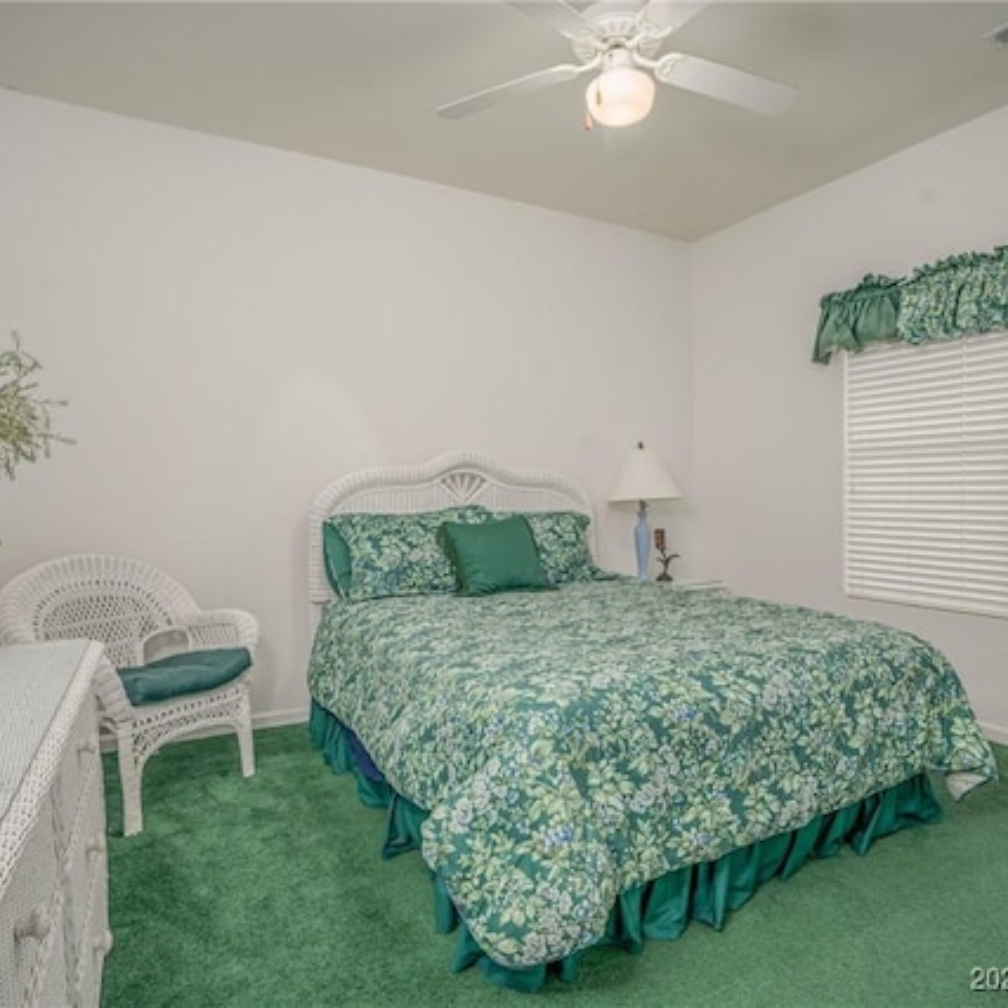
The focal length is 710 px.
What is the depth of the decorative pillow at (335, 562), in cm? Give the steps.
Endpoints: (335, 516), (340, 597)
Actual span: about 39.3 cm
Span in pixels = sqrt((340 - 335)^2 + (597 - 516)^2) = 81 px
Distance from the camera = focal length * actual span / span in pixels = 710 * 39.3 / 81 = 344.5 cm
